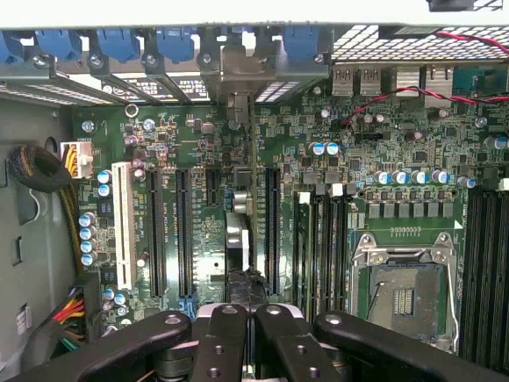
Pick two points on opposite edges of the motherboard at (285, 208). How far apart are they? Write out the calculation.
Actual size ~ 27.4 cm
Endpoints: (79, 193), (467, 222)
Apparent size = sqrt((467 - 79)**2 + (222 - 193)**2) = 389 px
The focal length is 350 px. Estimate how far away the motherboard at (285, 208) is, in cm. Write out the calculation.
Depth = focal length * actual size / apparent size = 350 * 27.4 / 389 = 24.7 cm
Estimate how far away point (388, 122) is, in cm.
23.5
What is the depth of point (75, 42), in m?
0.12
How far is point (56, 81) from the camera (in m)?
0.14
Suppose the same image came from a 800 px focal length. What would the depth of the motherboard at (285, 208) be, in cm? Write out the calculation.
Depth = focal length * actual size / apparent size = 800 * 27.4 / 389 = 56.3 cm
